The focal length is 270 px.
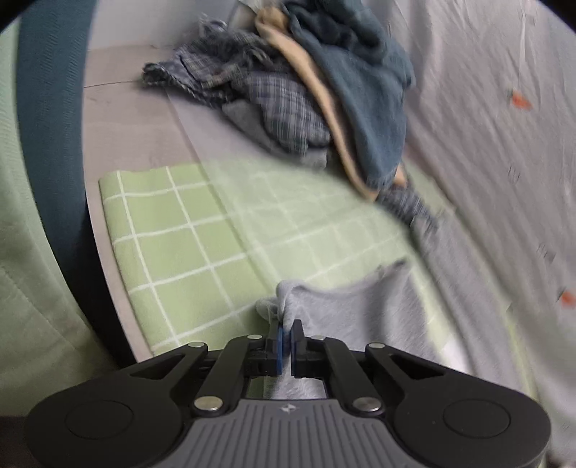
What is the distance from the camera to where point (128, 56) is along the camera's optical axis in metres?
0.27

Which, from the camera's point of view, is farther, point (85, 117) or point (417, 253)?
point (417, 253)

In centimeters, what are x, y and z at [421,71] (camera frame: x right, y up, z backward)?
(29.6, 41.4, -42.2)

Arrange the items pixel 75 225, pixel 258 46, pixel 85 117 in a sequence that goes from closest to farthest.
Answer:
pixel 75 225 → pixel 85 117 → pixel 258 46

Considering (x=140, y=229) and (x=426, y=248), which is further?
(x=426, y=248)

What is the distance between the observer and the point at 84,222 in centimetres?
15.9

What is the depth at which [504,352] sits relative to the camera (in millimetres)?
381

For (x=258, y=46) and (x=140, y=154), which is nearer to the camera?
(x=140, y=154)

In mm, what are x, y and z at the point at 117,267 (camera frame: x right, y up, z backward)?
(-113, -5, -152)

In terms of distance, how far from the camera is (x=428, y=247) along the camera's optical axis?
13.50 inches

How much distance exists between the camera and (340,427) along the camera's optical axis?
5.0 cm

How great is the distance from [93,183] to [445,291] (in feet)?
1.41

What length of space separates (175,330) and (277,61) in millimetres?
308

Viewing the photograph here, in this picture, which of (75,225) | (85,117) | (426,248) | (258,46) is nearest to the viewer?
(75,225)

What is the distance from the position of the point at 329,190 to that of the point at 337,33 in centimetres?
23.4

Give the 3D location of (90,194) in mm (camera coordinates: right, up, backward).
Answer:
(-154, 52, -163)

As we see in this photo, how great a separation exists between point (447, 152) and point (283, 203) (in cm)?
47.9

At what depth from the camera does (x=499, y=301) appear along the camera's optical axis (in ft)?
1.53

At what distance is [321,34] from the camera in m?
0.27

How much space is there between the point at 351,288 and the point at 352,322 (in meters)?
0.04

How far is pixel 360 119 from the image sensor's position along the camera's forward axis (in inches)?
10.98

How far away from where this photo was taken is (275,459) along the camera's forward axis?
0.136ft

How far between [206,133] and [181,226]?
0.12 m
